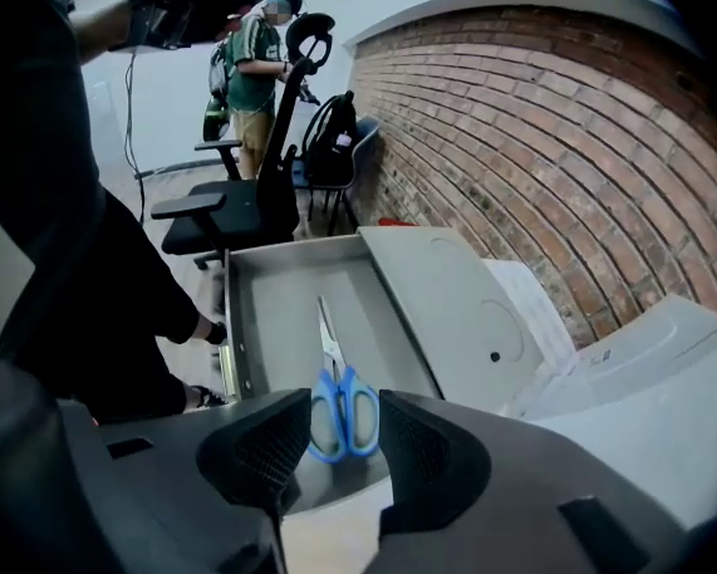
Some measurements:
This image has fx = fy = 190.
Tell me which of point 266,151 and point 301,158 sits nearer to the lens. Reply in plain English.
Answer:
That's point 266,151.
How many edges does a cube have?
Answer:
Twelve edges
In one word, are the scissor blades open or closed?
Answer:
Closed
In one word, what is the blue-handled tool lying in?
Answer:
Drawer
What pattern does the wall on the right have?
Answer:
It has rows of reddish-brown bricks with visible joints between them.
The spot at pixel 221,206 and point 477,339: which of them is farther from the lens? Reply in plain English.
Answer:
The spot at pixel 221,206, by depth.
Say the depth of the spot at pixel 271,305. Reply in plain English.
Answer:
It's about 19.2 cm away.
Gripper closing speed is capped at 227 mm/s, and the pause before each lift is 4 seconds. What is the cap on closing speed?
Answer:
227 mm/s
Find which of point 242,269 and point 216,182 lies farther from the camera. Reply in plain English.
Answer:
Point 216,182 is further away.
